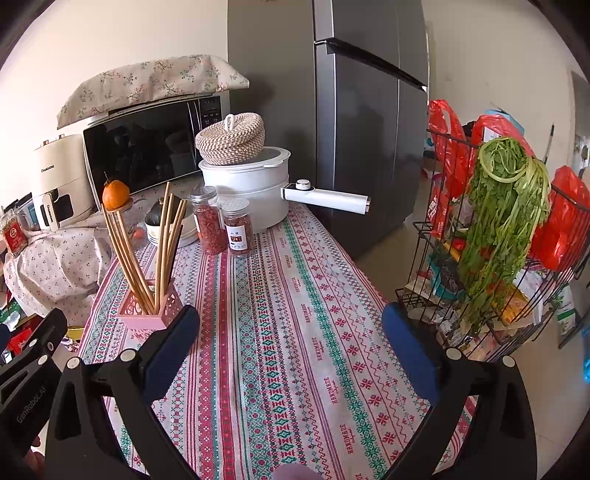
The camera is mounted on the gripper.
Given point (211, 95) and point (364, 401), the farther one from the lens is point (211, 95).
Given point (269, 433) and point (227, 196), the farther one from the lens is point (227, 196).
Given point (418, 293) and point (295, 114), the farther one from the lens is point (295, 114).
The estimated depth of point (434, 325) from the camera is 33.6 cm.
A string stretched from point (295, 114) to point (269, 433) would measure 75.8 cm.
